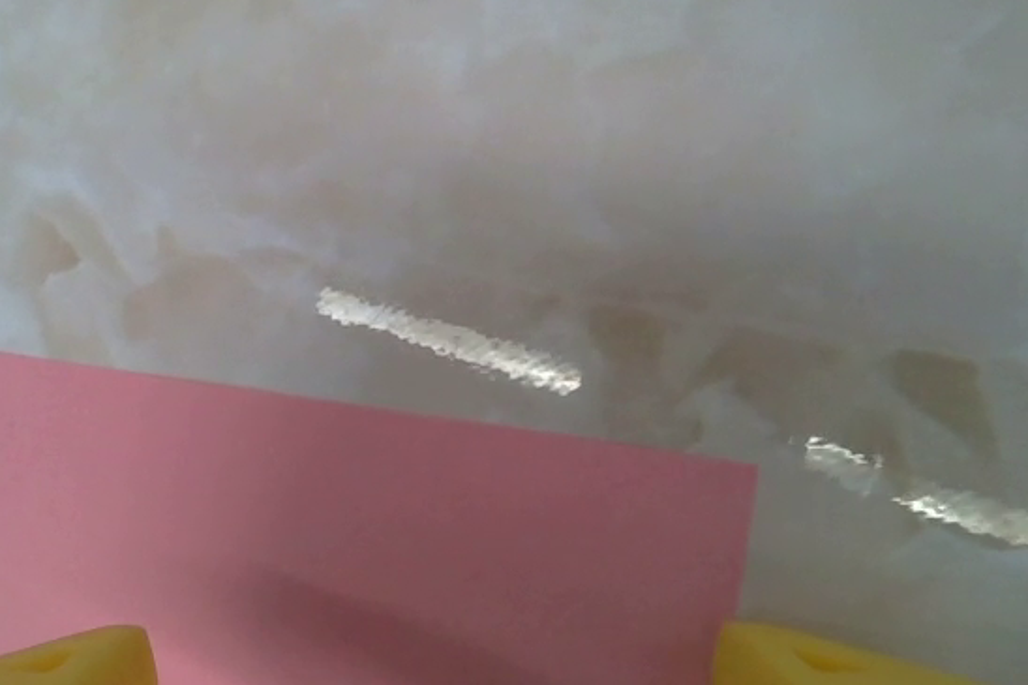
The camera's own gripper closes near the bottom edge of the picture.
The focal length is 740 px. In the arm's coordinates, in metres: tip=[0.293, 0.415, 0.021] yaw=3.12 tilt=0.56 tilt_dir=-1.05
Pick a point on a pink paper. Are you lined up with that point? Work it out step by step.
Pink paper: pixel (413, 618)
Going straight down, the gripper lands at: (458, 631)
Gap right in the picture ≈ -0.006 m
Gap up in the picture ≈ 0.001 m
Picture right, in the arm's axes = (cos(yaw), sin(yaw)) = (cos(3.12), sin(3.12)) = (-1.000, 0.022)
Picture up, in the arm's axes = (-sin(yaw), cos(yaw)) = (-0.022, -1.000)
Move = gap right · picture right + gap up · picture up = -0.006 · (-1.000, 0.022) + 0.001 · (-0.022, -1.000) = (0.006, -0.001) m
New position = tip + move = (0.293, 0.415) + (0.006, -0.001) = (0.299, 0.414) m
Distance to move = √(0.006² + (-0.001)²) = 0.006 m
Lined up (within 0.02 m)? 0.006 < 0.02, so yes
